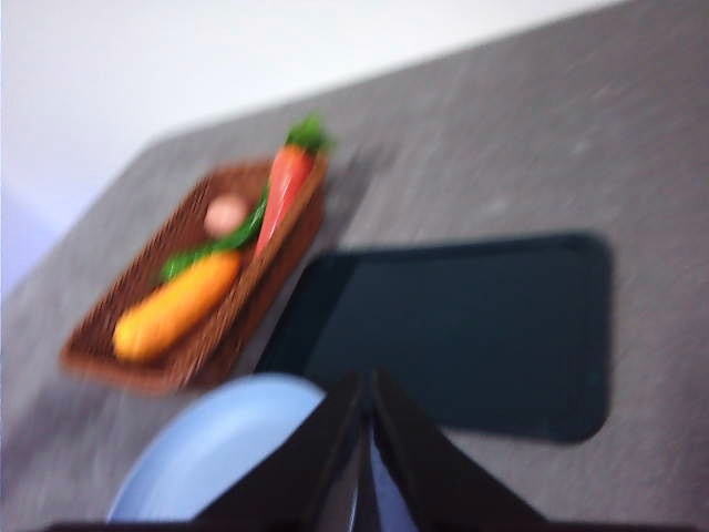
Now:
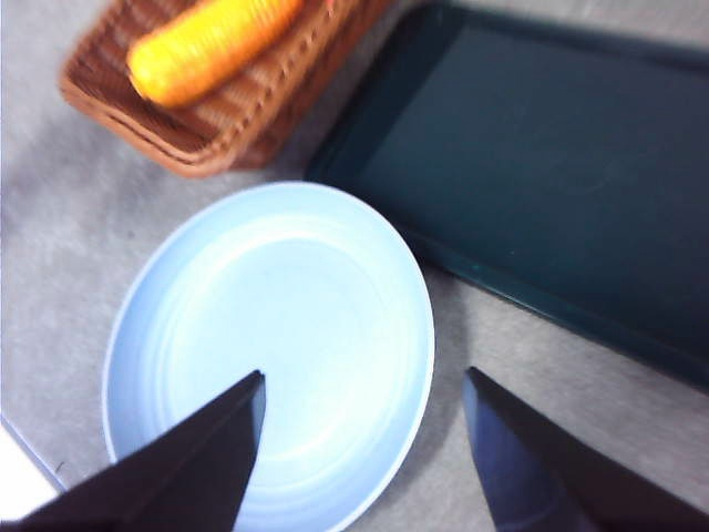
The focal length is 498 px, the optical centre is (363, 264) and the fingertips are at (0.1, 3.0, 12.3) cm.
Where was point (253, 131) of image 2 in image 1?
[203, 352]
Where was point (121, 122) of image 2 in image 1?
[107, 378]
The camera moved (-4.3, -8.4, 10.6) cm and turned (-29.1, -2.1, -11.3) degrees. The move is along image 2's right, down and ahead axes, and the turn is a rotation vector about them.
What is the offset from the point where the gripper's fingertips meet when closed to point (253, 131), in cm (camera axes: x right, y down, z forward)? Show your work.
Same point in image 1: (203, 352)
Lens distortion: small
Without the rotation = (203, 352) rotated by (29.1, 2.1, 11.3) degrees = (226, 60)
Shift in y = 60 - 131 = -71 px
Pixels from centre = 60 - 264 = -204 px
Depth = (focal length * move down - pixels from centre * move ahead) / shift = (498 * (-8.4) - (-204) * 10.6) / (-71) = (-4183.2 - (-2162.4)) / (-71) = -2020.8 / (-71) = 28.5 cm
Right of the camera = (x - centre x) * depth / focal length = (253 - 363) * 28.5 / 498 = -6.3 cm
Down from the camera = (y - centre y) * depth / focal length = (131 - 264) * 28.5 / 498 = -7.6 cm
Offset = (right, down, depth) - fingertips = (-6.3, -7.6, 28.5) - (0.1, 3.0, 12.3) = (-6.4, -10.6, 16.2) cm
If I closed now, would that point be between the fingertips? no
